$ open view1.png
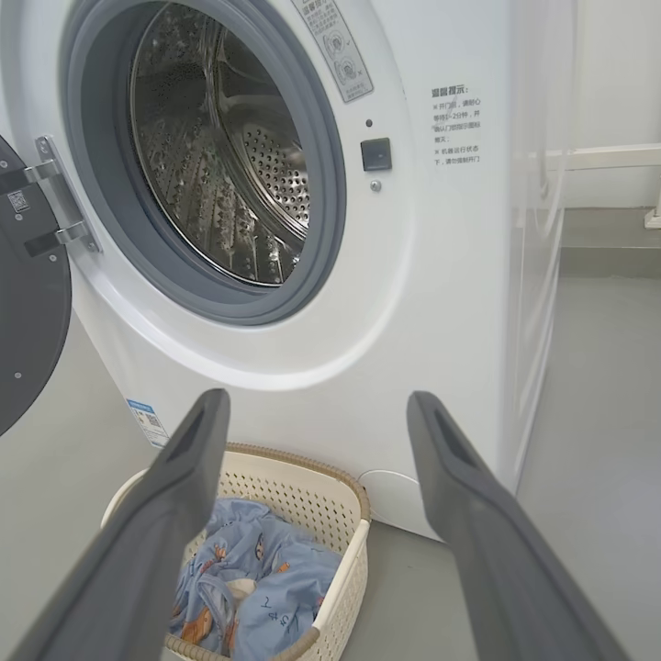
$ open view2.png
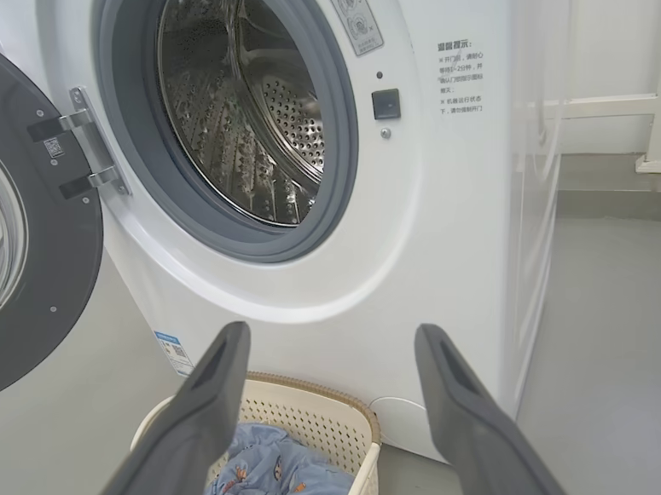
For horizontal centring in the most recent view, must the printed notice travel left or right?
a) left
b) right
a)
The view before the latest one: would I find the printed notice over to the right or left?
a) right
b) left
a)
